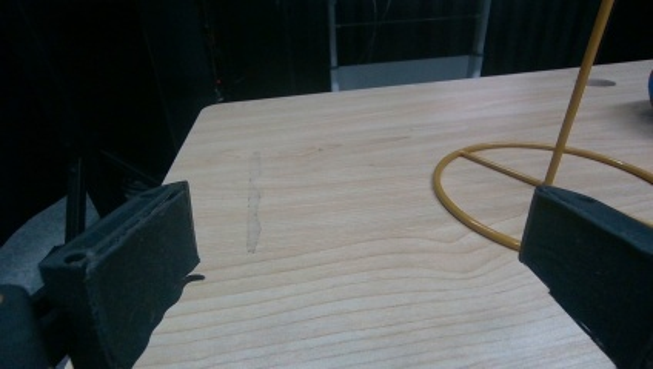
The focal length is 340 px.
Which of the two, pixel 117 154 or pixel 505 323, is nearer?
pixel 505 323

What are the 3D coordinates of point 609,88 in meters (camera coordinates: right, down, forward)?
(0.379, -0.130, 0.445)

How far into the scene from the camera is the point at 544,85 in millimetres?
473

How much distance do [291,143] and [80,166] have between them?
3.682 feet

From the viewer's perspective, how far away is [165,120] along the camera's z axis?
1.290m

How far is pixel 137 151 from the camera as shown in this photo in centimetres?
131.0

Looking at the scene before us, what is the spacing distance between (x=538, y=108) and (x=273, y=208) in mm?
343

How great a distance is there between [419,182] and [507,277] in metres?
0.106

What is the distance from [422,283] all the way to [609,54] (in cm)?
164.1

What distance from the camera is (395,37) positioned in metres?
1.812

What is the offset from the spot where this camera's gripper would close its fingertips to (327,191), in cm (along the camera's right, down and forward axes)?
(-0.9, -0.2, 14.8)

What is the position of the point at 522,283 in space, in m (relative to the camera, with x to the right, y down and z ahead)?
(0.101, 0.051, 0.170)

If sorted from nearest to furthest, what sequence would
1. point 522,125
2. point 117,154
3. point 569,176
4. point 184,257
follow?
1. point 184,257
2. point 569,176
3. point 522,125
4. point 117,154

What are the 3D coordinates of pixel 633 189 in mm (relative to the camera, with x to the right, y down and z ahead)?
(218, 4, 236)

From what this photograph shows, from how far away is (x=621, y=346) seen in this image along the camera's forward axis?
6.5cm

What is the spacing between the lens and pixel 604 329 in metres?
0.068

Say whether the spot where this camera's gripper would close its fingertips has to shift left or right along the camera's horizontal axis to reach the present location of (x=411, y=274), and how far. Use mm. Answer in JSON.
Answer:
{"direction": "right", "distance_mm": 37}

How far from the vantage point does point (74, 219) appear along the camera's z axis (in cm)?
103.2

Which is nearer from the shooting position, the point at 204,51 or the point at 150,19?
the point at 150,19

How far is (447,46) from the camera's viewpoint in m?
1.867

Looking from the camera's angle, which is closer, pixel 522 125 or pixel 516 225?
pixel 516 225

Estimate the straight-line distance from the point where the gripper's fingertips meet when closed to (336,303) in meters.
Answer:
0.075

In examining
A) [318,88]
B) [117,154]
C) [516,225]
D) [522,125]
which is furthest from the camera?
[318,88]

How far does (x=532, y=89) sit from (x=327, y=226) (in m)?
0.401

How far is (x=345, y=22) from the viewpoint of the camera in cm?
168.9

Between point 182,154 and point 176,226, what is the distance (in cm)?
29.0

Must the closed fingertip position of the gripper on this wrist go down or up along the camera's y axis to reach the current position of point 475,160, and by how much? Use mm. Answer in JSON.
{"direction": "up", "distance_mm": 28}
